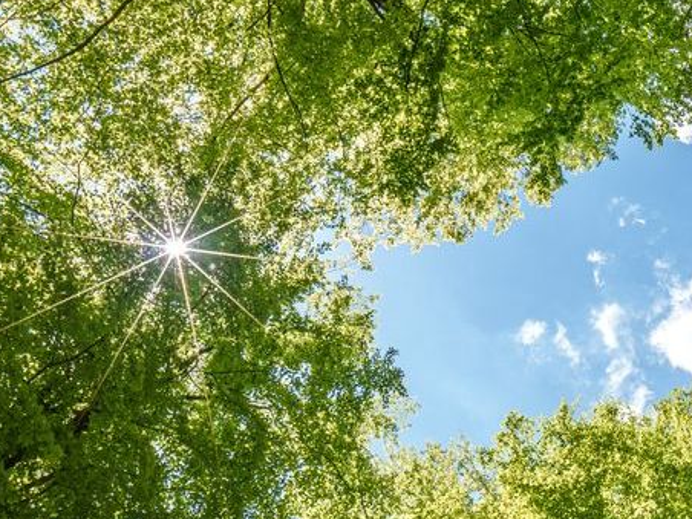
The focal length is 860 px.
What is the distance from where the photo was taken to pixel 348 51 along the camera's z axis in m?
9.43

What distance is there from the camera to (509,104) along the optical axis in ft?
30.2

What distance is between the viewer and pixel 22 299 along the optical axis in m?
9.47

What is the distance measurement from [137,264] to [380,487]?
4.57m

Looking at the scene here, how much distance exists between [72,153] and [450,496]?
7436mm

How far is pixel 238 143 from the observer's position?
11.4 meters

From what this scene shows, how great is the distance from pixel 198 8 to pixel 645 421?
9695 millimetres

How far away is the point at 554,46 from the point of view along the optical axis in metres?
8.82

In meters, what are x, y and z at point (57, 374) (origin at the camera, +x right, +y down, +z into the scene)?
(-2.18, 1.07, 9.91)

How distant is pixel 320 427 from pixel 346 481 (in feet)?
2.73

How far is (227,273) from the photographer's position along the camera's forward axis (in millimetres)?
12878

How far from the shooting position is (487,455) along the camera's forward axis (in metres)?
15.8

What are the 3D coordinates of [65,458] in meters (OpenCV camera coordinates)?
(-1.88, 1.66, 8.81)

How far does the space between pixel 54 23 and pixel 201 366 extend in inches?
177

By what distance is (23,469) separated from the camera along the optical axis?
9327 mm

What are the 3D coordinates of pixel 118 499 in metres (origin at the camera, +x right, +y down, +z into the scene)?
(-1.65, 2.26, 9.70)

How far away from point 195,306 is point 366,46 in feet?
15.1

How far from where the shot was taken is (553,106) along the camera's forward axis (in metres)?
9.11
